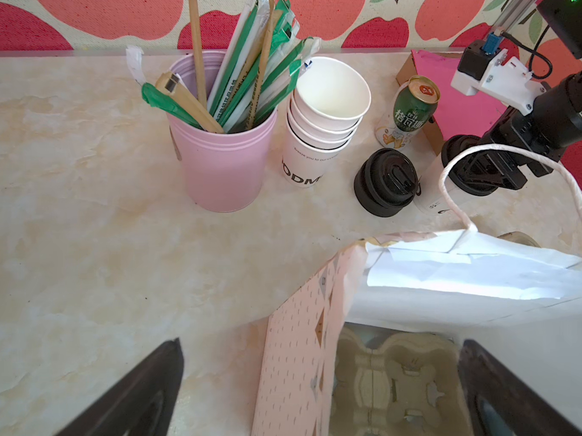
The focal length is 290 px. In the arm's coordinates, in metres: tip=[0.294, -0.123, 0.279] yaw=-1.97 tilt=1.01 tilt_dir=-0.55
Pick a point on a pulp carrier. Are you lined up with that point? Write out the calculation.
Pulp carrier: at (394, 386)
Spot straight below the gripper: (257, 364)
Error right in the image ≈ 0.156 m
Error up in the image ≈ -0.021 m
Image right, in the arm's axes = (cos(yaw), sin(yaw)) = (cos(-1.97), sin(-1.97)) = (-0.389, -0.921)
Image up, in the arm's axes = (-sin(yaw), cos(yaw)) = (0.921, -0.389)
Move = error right × image right + error up × image up = 0.156 × (-0.389, -0.921) + (-0.021) × (0.921, -0.389) = (-0.080, -0.136) m
New position = tip + move = (0.294, -0.123) + (-0.080, -0.136) = (0.214, -0.259) m
Distance to move = √((-0.080)² + (-0.136)²) = 0.158 m
Lined up (within 0.02 m)? 0.158 ≥ 0.02, so no
